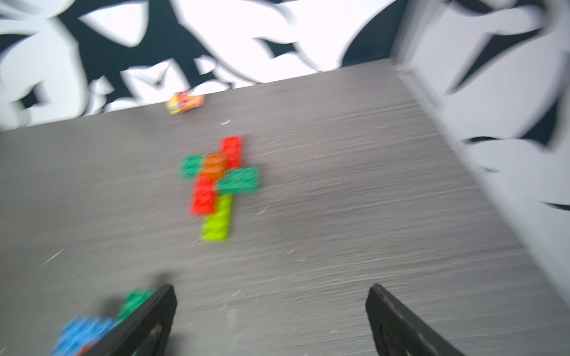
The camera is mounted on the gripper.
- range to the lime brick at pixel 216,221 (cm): 29.4
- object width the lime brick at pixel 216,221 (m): 0.033
